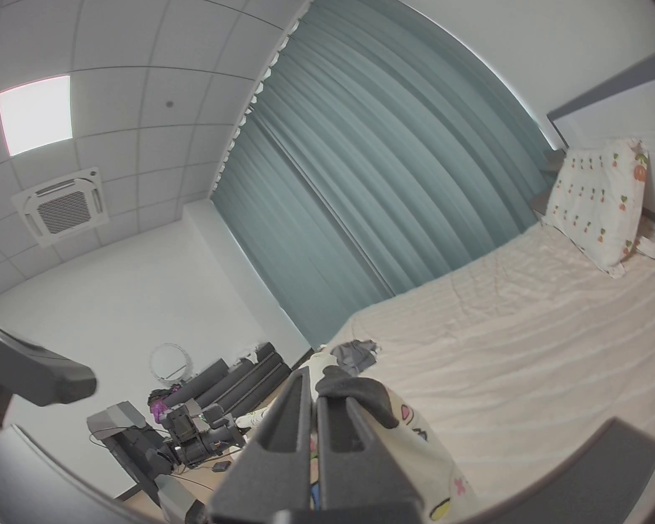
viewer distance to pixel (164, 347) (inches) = 85.6
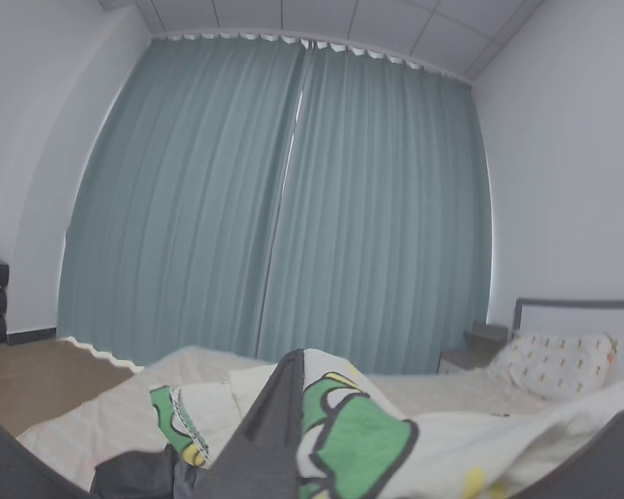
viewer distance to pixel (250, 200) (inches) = 56.0
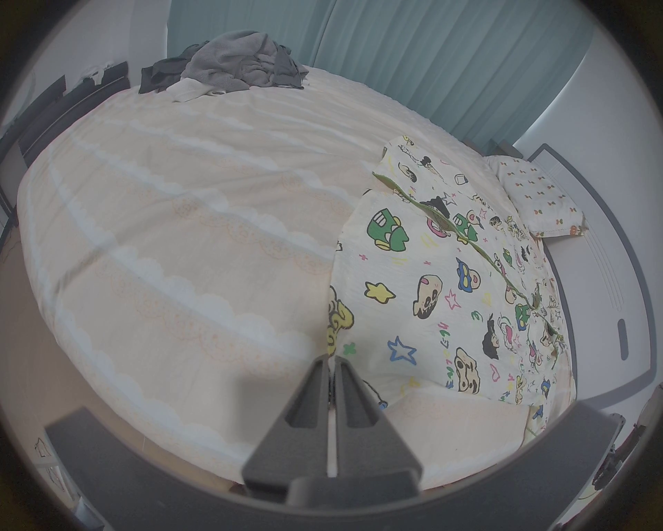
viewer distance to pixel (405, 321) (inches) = 4.9
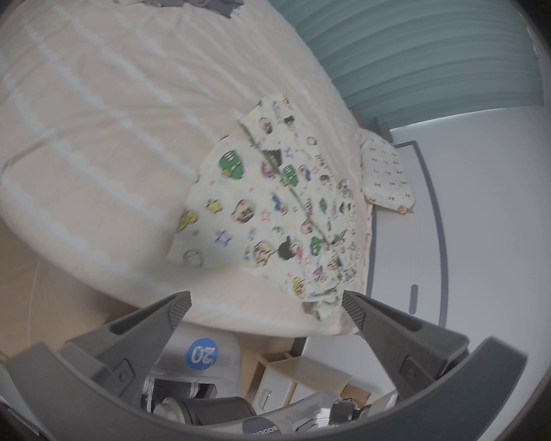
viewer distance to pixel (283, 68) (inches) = 16.3
